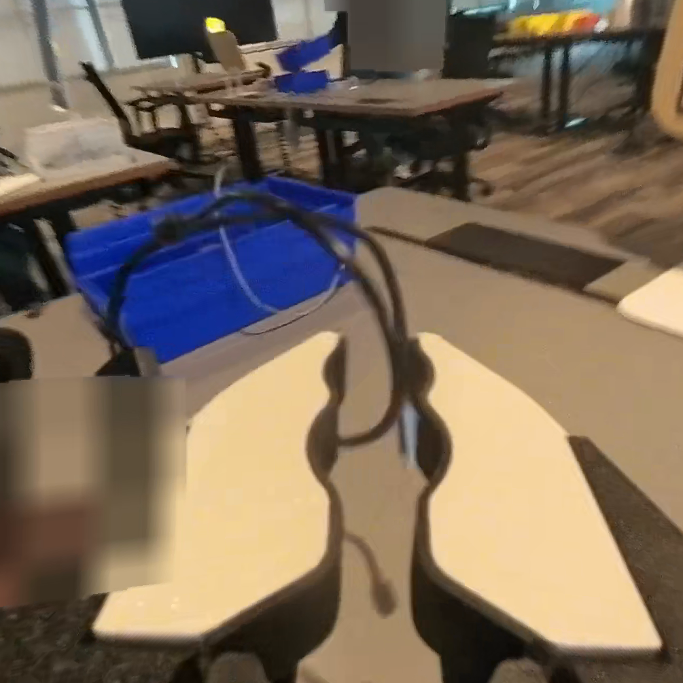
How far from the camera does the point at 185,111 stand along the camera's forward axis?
16.650 ft

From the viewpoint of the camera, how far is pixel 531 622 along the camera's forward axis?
0.198ft

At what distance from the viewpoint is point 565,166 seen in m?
3.86

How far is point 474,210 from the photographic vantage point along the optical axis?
868 mm

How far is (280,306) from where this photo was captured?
64.8cm

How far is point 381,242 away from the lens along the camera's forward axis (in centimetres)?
80.0

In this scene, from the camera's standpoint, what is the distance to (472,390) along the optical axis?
0.10 metres

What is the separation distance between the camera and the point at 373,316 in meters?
0.61

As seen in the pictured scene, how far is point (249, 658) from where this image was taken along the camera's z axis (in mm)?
58
